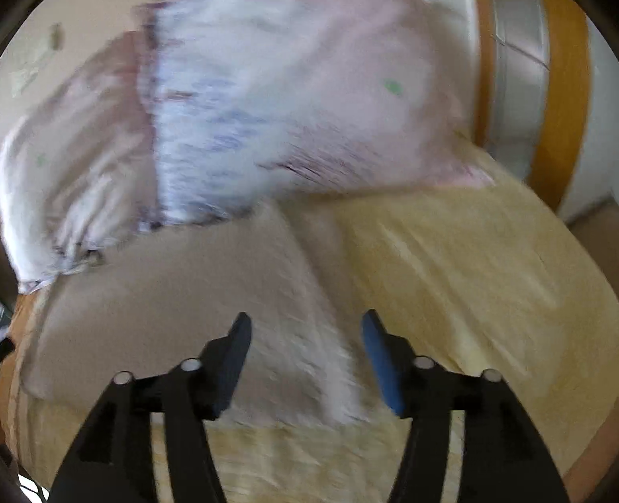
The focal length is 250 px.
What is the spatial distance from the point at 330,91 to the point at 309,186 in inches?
4.30

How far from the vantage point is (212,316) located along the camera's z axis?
0.647 ft

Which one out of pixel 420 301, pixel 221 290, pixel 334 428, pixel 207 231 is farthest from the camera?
pixel 207 231

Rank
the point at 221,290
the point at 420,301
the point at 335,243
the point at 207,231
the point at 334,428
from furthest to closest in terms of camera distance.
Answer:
the point at 207,231 > the point at 335,243 > the point at 221,290 > the point at 420,301 > the point at 334,428

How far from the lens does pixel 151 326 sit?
0.20m

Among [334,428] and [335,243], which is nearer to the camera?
[334,428]

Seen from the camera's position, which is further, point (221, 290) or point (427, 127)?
point (427, 127)

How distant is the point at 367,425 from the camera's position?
0.410 ft

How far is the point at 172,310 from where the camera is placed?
0.21m

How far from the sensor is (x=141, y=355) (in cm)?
17.4

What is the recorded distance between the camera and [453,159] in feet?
0.96

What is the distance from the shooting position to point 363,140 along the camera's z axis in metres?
0.24

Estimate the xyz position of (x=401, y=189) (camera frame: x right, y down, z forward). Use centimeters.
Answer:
(11.6, -7.8, 29.0)

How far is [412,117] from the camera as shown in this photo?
0.23 m

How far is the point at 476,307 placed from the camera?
0.17 metres

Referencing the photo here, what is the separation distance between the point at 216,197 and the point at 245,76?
14.5cm

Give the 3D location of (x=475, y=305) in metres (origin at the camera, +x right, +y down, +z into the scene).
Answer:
(0.141, 0.045, 0.171)

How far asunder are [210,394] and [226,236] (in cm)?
22.0

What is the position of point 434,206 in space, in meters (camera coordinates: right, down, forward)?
(0.151, -0.055, 0.269)

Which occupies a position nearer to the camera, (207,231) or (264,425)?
(264,425)

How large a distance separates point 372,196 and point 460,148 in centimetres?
24.6

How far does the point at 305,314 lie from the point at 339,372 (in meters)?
0.06

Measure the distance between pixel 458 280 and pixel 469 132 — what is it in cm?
46.1
